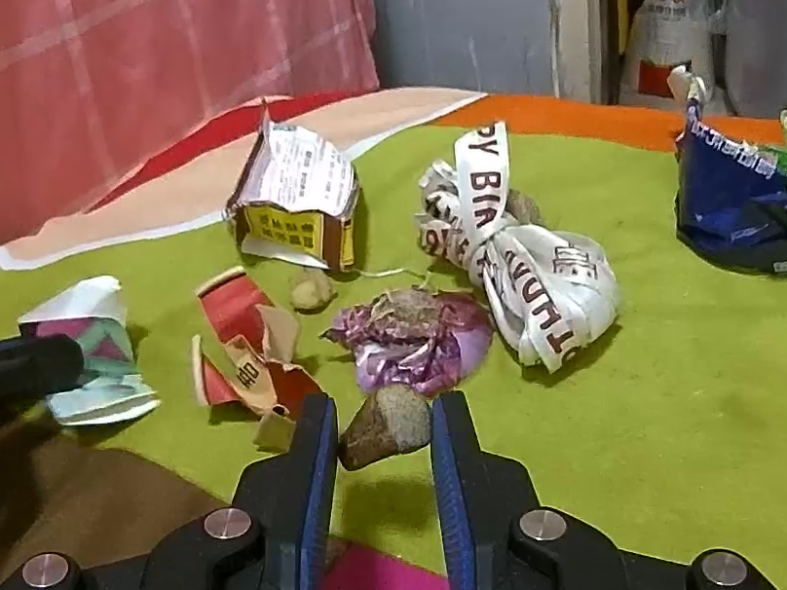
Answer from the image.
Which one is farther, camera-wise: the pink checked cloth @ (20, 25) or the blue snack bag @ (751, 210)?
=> The pink checked cloth is more distant.
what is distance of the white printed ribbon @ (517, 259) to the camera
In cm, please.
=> Its depth is about 18.4 centimeters.
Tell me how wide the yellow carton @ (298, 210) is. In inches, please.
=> I'd put it at 2.0 inches.
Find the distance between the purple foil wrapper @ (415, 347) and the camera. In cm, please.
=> About 18.3 centimeters from the camera.
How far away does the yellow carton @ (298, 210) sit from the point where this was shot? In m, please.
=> I'd say 0.232 meters.
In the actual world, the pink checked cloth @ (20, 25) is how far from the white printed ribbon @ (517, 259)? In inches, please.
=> ~11.5 inches
